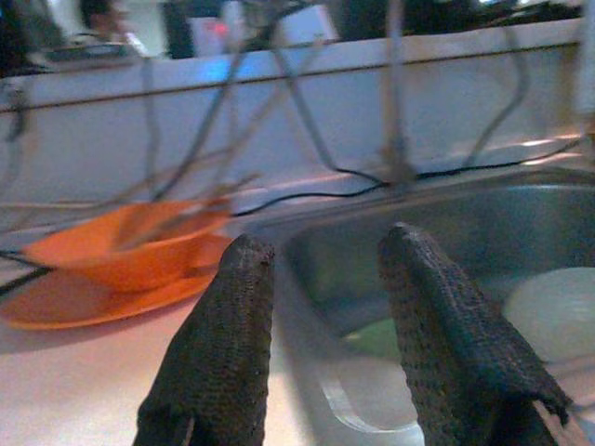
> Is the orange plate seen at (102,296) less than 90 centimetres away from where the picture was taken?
Yes.
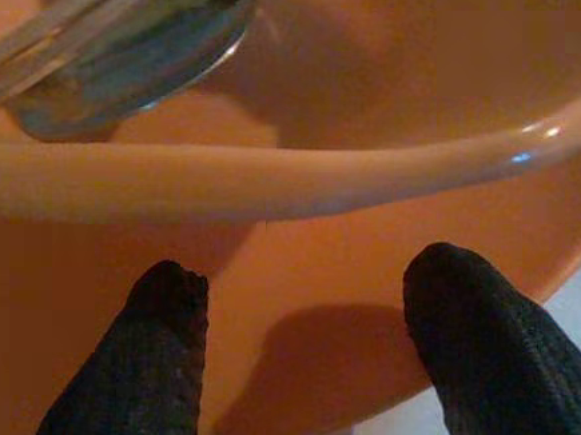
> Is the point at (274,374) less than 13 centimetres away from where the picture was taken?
Yes.
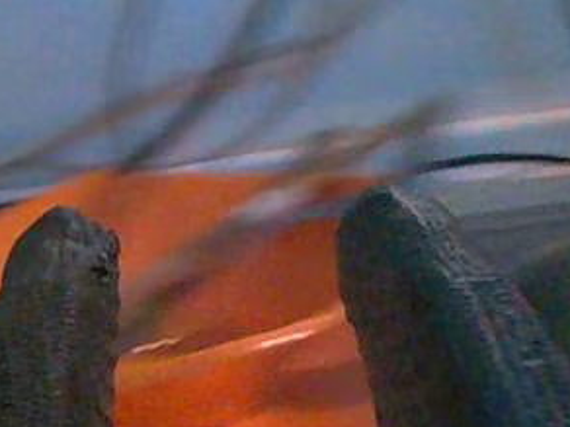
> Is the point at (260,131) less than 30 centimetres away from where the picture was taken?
No.
